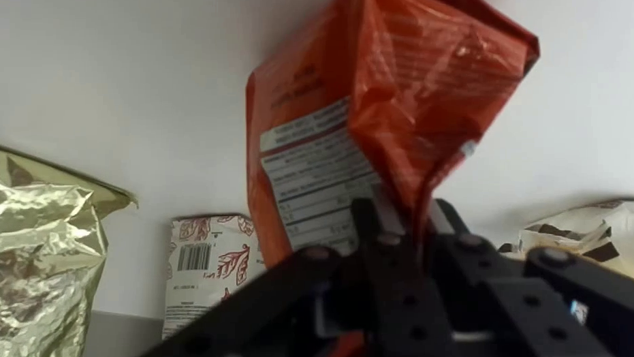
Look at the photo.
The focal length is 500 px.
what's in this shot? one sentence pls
A dark gripper at a shiny red-orange wrapper, with a gold foil wrapper and pale printed packaging lying around it on a white surface.
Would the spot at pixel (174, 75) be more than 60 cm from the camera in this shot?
No.
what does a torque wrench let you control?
How tightly a fastener is turned
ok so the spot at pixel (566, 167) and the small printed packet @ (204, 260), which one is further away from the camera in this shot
The small printed packet @ (204, 260).
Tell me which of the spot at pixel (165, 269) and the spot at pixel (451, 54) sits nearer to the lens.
The spot at pixel (451, 54).
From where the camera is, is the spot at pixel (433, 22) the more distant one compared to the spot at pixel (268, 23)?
No.
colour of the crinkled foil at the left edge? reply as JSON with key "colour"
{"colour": "gold"}
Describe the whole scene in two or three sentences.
A crumpled, shiny wrapper with a white printed label is in the middle, at the dark gripper's fingers. Crinkled metallic foil is at the left edge, a printed packet with a barcode is at lower left, and another crumpled printed piece is at the right edge. They're all against a plain, pale surface.
